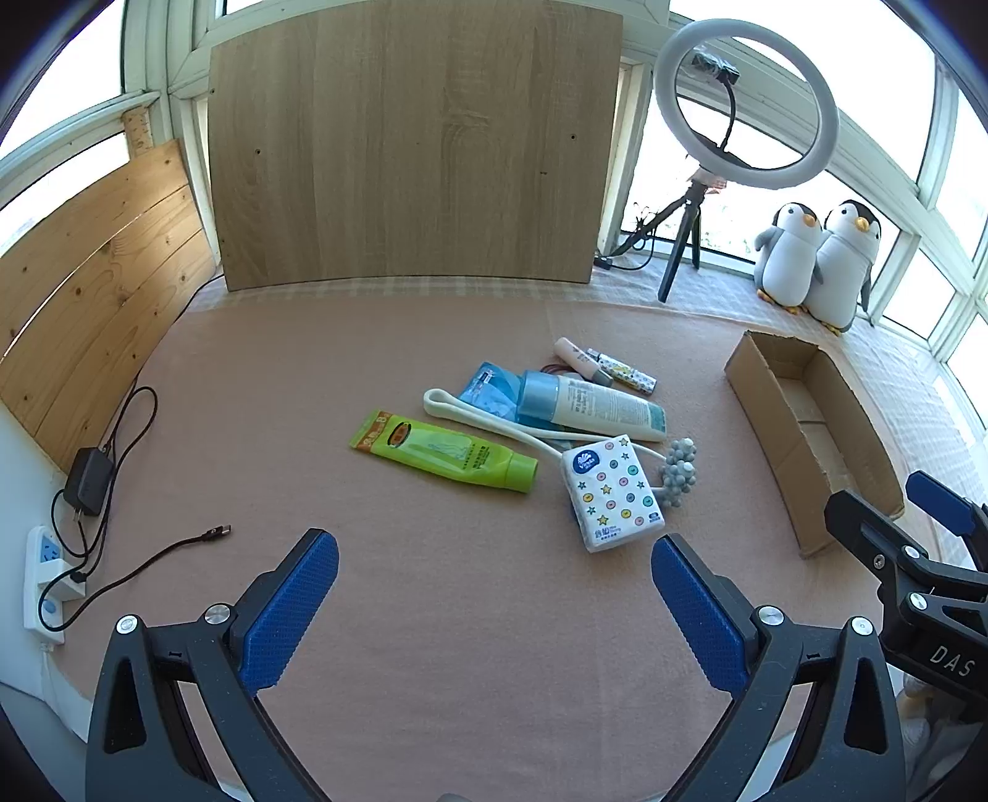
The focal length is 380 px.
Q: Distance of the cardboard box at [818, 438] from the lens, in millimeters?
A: Depth: 348 mm.
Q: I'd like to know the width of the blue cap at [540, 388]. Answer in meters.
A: I'd estimate 0.032 m.
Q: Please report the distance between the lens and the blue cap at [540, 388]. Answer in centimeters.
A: I'd estimate 31.4 cm.
